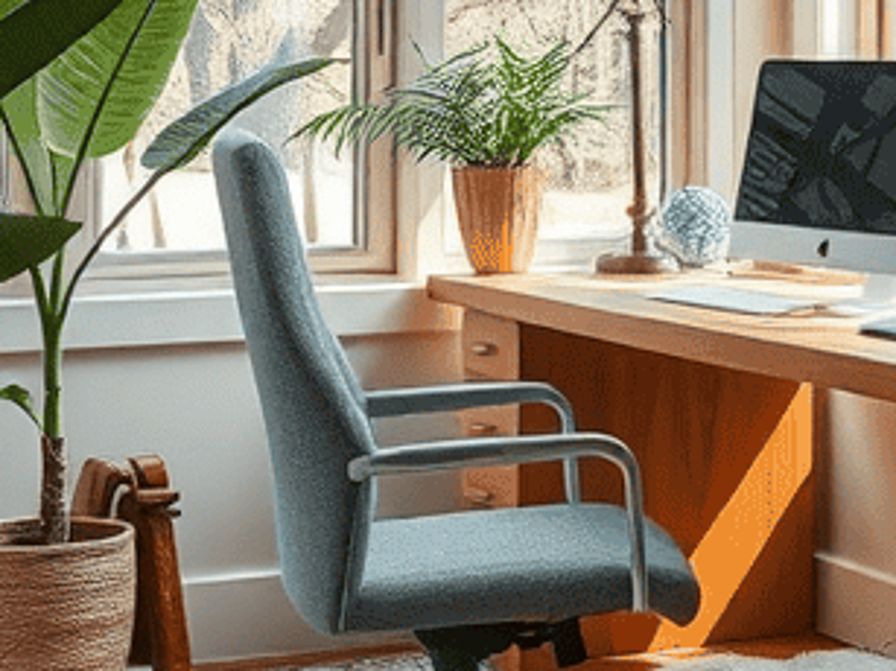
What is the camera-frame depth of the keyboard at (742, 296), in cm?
423.6
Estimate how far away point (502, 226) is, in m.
4.781
